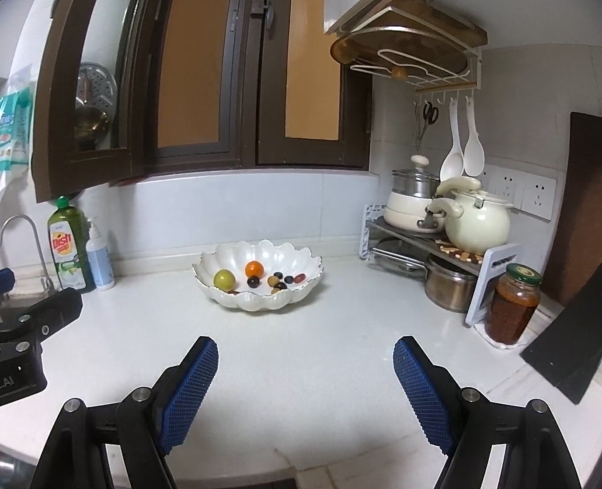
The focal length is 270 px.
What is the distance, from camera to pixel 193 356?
0.093 m

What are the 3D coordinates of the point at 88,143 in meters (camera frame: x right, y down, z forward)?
(-0.519, -0.260, 0.474)

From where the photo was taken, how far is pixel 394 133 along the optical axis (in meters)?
0.744

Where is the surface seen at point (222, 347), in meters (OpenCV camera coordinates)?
(-0.132, 0.169, 0.412)

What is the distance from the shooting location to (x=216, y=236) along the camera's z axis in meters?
0.707

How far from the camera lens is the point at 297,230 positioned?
76.8 cm

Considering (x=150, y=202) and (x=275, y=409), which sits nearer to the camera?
(x=275, y=409)

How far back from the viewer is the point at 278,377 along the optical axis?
35.5cm

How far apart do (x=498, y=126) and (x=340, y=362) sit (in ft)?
2.137

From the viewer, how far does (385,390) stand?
1.072 ft

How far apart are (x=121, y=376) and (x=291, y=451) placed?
0.923 ft

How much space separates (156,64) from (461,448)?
975 mm

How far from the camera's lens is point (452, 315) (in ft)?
1.662

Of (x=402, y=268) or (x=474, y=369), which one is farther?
(x=402, y=268)

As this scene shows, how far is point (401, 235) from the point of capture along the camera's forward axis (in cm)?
61.2

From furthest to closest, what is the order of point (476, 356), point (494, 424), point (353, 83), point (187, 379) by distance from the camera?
point (353, 83), point (476, 356), point (187, 379), point (494, 424)

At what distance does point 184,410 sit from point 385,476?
26.4cm

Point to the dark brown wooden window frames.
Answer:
[245,73]
